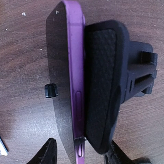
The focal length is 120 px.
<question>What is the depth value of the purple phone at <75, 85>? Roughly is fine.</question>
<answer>approximately 5 cm</answer>
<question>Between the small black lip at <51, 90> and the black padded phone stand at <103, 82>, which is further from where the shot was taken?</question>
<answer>the small black lip</answer>
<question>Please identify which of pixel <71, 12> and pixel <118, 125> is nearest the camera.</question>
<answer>pixel <71, 12></answer>
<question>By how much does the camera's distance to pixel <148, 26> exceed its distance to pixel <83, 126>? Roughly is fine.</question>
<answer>approximately 6 cm</answer>
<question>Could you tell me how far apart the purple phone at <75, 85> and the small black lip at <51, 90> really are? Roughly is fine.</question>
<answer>approximately 8 cm</answer>
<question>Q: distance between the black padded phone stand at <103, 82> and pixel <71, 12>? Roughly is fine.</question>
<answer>approximately 3 cm</answer>
